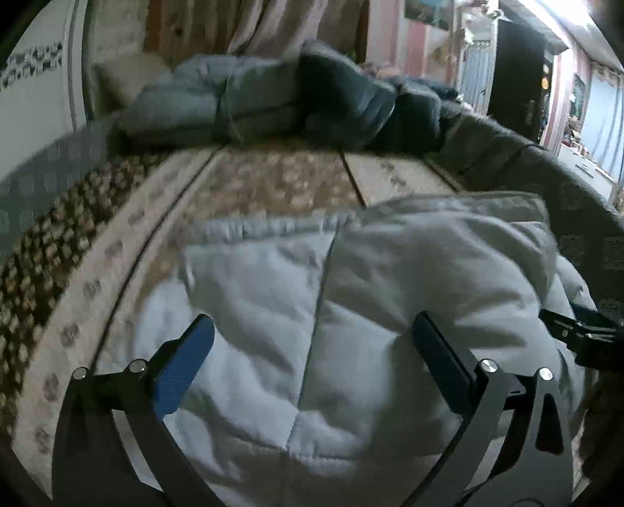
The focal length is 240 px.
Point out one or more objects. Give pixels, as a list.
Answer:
- pale quilted jacket (351, 312)

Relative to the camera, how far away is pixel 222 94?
784 mm

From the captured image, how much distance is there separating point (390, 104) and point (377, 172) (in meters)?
0.30

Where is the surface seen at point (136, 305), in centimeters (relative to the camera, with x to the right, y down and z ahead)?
(-26.5, 8.6, 28.6)

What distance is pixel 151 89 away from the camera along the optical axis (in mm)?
703

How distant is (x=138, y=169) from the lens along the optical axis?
2.174 ft

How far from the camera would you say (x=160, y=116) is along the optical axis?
0.71 metres

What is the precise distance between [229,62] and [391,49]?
1.26m

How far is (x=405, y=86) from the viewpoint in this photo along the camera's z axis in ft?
2.36

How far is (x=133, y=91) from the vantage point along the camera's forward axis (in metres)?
0.89

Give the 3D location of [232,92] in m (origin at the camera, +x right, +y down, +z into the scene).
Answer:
(-0.308, -0.608, 0.759)

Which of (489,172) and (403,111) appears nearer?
(489,172)

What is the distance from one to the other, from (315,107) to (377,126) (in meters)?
0.22

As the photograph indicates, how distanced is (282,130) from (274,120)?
0.05m

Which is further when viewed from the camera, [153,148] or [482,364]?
[153,148]

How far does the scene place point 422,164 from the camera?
0.74m

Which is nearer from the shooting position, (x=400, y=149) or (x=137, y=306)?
(x=137, y=306)

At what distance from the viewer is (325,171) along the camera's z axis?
2.084 feet
